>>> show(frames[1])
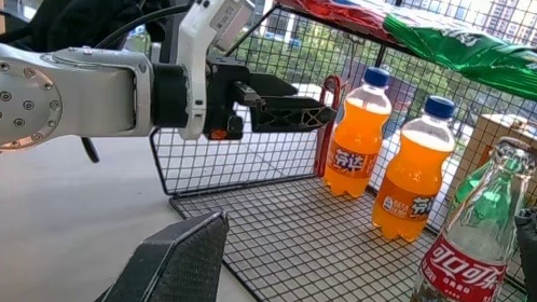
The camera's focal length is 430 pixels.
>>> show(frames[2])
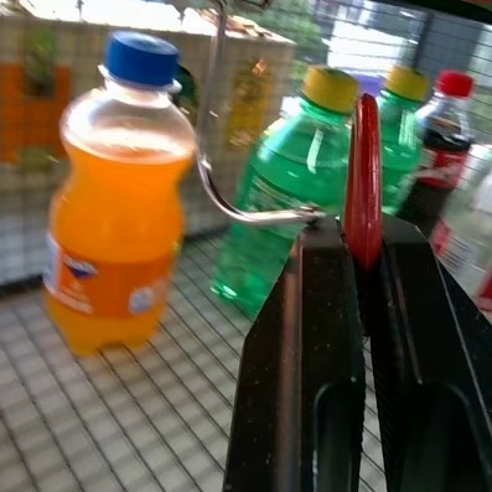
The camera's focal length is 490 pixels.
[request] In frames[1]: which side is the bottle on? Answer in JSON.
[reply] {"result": "right"}
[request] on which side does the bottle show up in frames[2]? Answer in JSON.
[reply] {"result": "left"}
